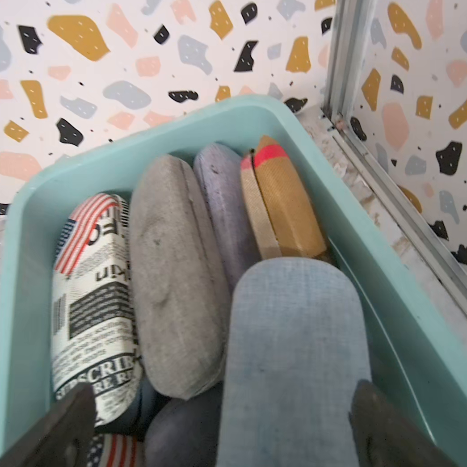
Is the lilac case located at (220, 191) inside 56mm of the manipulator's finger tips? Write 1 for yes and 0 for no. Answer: 0
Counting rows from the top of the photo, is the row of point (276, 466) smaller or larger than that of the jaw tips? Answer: larger
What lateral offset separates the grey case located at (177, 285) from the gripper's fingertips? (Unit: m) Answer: 0.027m to the left
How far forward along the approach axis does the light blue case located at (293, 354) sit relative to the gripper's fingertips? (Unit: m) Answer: approx. 0.027m
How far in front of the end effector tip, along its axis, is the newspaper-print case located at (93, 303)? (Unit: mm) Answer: approx. 82mm
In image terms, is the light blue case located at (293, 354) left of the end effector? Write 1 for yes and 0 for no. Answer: 0
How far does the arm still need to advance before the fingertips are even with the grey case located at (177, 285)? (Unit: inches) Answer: approx. 2.9in
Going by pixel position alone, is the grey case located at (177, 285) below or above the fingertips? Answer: above
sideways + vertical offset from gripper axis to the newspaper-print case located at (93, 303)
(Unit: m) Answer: 0.081m to the left; 0.034m down
